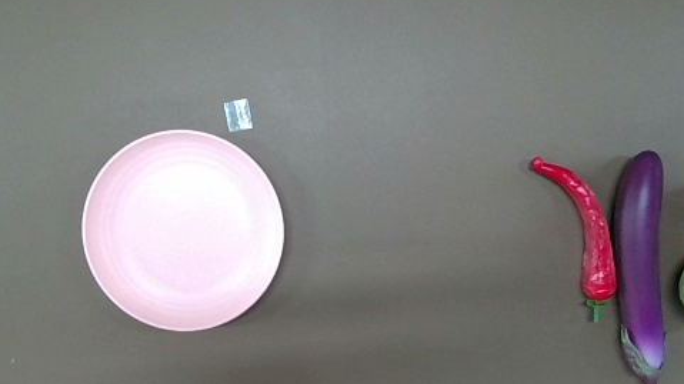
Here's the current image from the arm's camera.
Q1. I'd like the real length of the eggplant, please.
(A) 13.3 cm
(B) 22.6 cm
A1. B

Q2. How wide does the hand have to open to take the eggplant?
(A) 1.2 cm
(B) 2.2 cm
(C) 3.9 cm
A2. C

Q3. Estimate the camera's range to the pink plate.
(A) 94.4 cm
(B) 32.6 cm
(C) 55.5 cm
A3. C

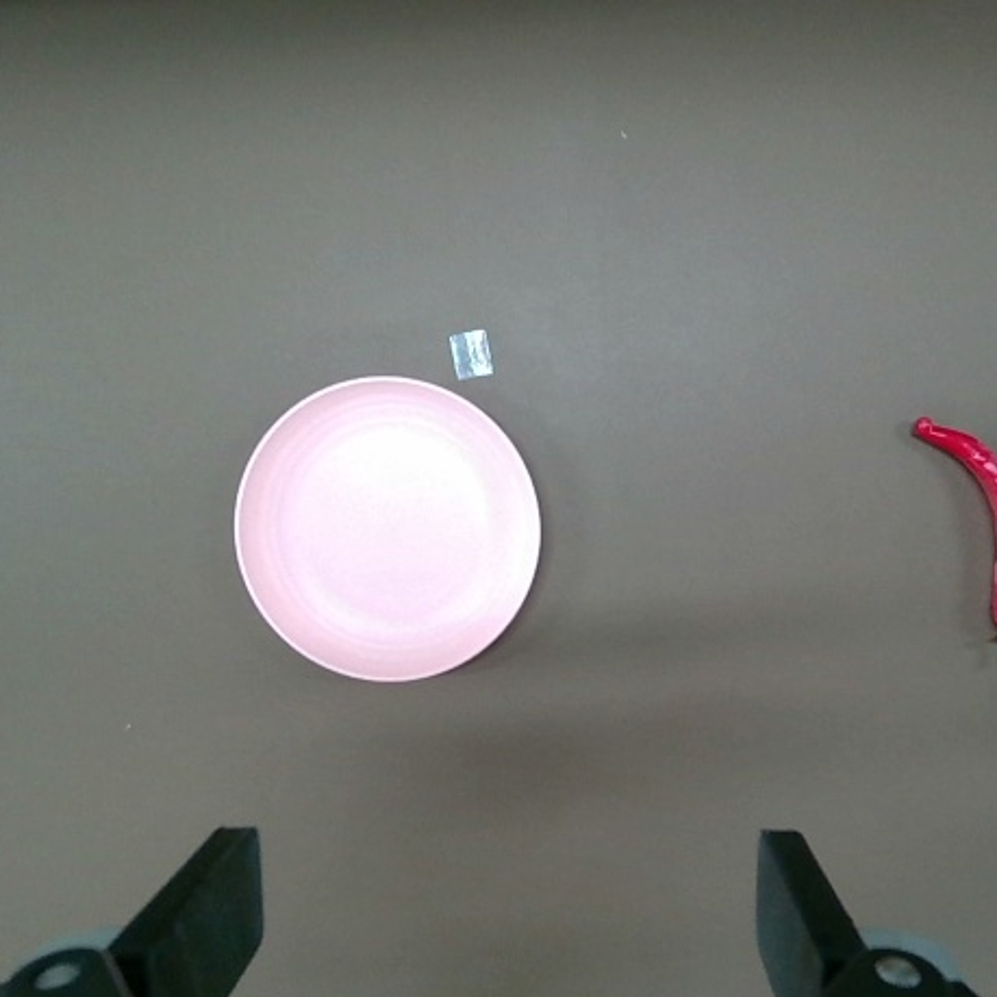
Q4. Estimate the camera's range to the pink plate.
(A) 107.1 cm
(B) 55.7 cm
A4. B

